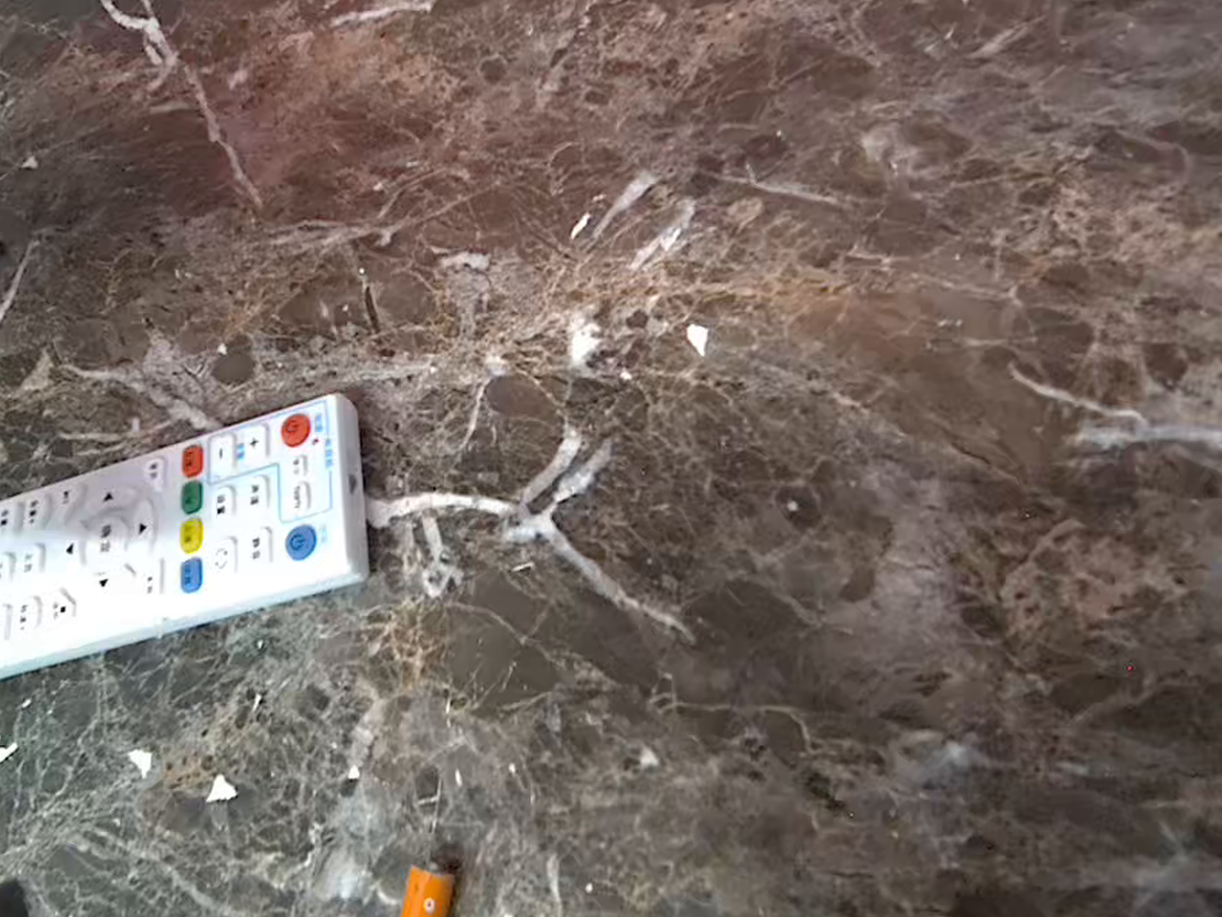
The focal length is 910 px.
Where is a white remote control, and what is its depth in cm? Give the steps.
Location: (212, 527)
Edge pixels: (61, 483), (106, 649)
Size in the image = sqrt((106 - 61)^2 + (649 - 483)^2) = 172 px
Actual size ≈ 5.1 cm
Depth = focal length * actual size / size in the image = 910 * 5.1 / 172 = 27.0 cm
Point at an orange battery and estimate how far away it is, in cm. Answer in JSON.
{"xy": [428, 881], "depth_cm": 19.9}
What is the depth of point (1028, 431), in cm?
19.6
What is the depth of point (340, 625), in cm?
24.1
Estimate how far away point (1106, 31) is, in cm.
22.3
